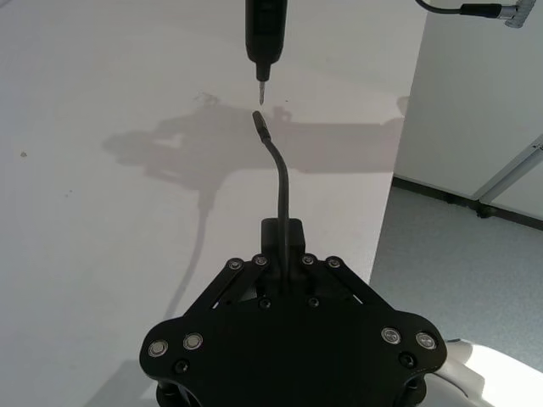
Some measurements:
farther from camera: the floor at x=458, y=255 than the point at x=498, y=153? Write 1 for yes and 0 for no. 1
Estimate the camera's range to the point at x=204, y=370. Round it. 10 cm.
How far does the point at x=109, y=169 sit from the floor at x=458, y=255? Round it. 123 cm.
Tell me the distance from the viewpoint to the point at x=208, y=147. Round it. 40 cm.
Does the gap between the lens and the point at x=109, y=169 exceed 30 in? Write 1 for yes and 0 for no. 0
